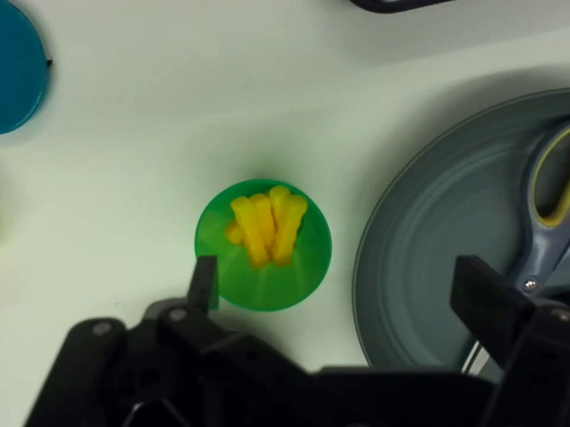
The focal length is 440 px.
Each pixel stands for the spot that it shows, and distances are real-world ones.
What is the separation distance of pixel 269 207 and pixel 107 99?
0.15m

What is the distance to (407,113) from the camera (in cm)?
30.0

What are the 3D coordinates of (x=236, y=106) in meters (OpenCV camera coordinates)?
(-0.034, -0.075, 0.304)

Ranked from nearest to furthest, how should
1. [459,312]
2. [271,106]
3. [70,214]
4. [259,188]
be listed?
1. [459,312]
2. [259,188]
3. [271,106]
4. [70,214]

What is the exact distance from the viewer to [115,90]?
0.30 meters

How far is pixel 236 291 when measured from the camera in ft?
0.88

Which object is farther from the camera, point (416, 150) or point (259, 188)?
point (416, 150)

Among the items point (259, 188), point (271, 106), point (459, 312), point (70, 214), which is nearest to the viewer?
point (459, 312)

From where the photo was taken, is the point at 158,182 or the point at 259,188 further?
the point at 158,182

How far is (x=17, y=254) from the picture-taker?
33.5 centimetres

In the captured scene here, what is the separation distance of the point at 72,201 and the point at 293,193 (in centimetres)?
17.6

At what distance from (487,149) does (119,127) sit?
0.830 ft

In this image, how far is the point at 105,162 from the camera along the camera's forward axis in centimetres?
31.6

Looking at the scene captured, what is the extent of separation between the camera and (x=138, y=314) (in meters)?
0.34

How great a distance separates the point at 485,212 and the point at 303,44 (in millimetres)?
168

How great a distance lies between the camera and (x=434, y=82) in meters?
0.30

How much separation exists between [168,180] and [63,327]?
15.7cm

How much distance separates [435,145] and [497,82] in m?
0.07

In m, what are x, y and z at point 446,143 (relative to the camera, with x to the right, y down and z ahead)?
(0.097, -0.043, 0.273)

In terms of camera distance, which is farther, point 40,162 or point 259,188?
point 40,162

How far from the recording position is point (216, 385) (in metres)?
0.09

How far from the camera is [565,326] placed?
115mm

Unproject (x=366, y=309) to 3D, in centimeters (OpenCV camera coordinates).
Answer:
(5.4, 6.5, 29.9)
